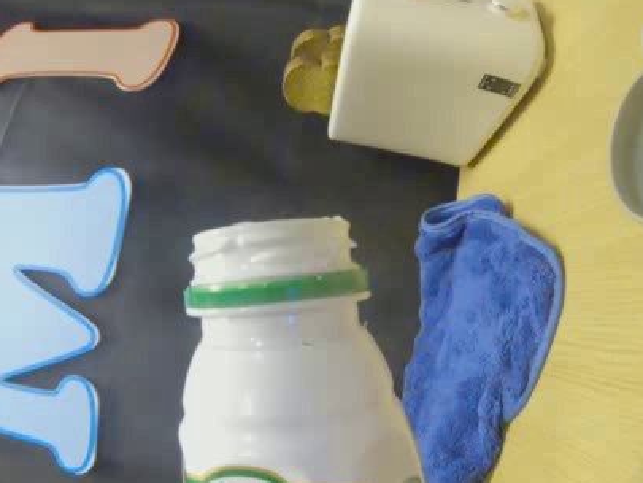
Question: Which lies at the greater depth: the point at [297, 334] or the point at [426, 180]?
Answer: The point at [426, 180] lies farther out.

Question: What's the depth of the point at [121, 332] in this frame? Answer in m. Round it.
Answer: Close to 0.53 m.

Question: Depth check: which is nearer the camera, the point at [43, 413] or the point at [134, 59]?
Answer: That would be the point at [43, 413].

